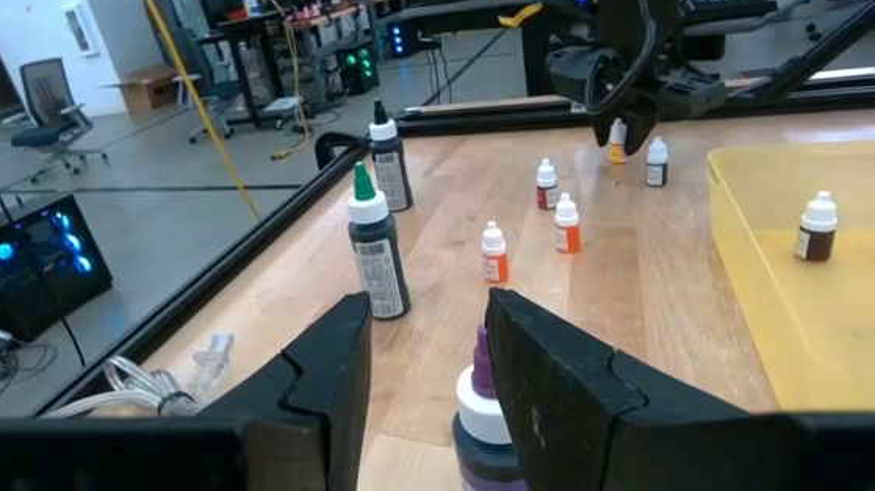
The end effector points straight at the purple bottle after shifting 0.035 m to the right and 0.112 m down.
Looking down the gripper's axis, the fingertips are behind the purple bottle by 0.073 m.
